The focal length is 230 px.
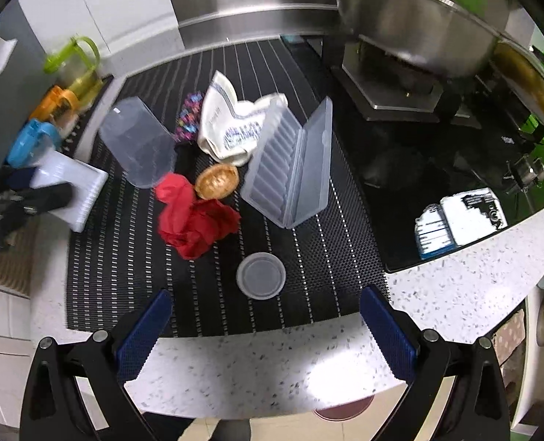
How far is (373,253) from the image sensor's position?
0.16m

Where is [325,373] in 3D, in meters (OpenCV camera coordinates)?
(0.039, 0.107, 0.129)

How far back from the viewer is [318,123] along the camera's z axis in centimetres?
17.0

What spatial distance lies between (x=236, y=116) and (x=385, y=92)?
18.3 centimetres

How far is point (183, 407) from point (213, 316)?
0.276 feet

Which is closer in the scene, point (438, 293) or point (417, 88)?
point (438, 293)

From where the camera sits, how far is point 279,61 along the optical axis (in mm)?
272

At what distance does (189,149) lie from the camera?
20.8cm

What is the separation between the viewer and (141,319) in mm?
75

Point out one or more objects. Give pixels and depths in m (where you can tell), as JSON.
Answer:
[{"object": "white pouch", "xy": [232, 128], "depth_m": 0.191}, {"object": "dark candy wrapper", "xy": [187, 116], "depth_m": 0.197}, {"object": "card", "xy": [459, 221]}, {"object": "crumpled red paper", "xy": [194, 219], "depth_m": 0.138}, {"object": "walnut shell", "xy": [217, 181], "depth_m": 0.175}, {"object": "pink bin", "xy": [341, 412]}]

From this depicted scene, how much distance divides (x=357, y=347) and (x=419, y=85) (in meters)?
0.31

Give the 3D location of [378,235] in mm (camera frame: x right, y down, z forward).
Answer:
(83, 12, 163)

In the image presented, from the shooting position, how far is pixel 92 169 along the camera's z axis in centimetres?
12.4

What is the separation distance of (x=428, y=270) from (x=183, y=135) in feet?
0.80

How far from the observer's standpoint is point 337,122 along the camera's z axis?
0.21 metres

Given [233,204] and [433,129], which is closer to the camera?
[233,204]

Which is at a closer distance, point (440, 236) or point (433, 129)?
point (440, 236)

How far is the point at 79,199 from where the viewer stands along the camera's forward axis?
0.12 meters
